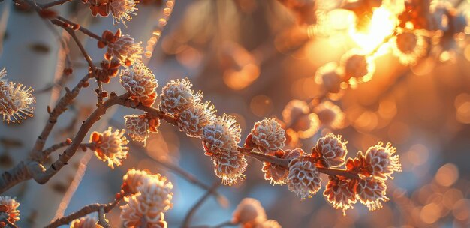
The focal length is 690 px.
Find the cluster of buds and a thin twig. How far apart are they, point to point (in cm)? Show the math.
Cluster of buds: pixel (338, 183), depth ≈ 20.4 cm
Thin twig: pixel (63, 145), depth ≈ 21.1 cm
Offset across the image ≈ 8.3 cm
Depth offset = 21.1 - 20.4 = 0.7 cm
Total distance = sqrt(offset across the image^2 + depth offset^2) = sqrt(8.3^2 + 0.7^2) = 8.3 cm
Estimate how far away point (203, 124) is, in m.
0.198
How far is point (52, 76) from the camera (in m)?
0.289
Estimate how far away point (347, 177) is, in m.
0.203
